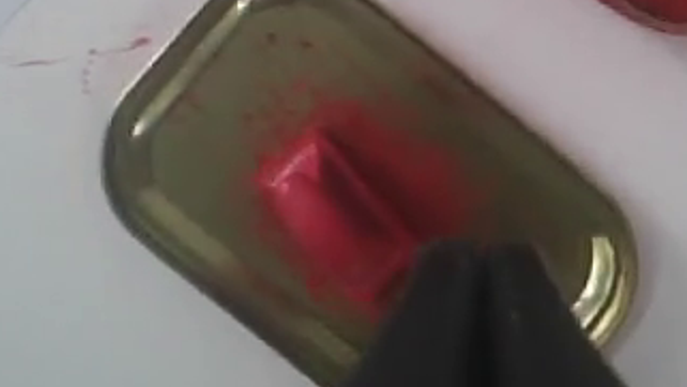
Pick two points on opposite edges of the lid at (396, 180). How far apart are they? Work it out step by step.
Physical size ≈ 8.7 cm
Edges: (265, 343), (475, 84)
Apparent size = √((475 − 265)² + (343 − 84)²) = 333 px
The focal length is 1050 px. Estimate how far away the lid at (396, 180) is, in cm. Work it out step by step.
Depth = focal length × physical size / apparent size = 1050 × 8.7 / 333 = 27.4 cm
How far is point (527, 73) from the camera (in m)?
0.283
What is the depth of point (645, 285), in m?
0.285
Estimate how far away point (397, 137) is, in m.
0.278
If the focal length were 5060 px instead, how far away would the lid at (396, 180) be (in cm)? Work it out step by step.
Depth = focal length × physical size / apparent size = 5060 × 8.7 / 333 = 132.2 cm
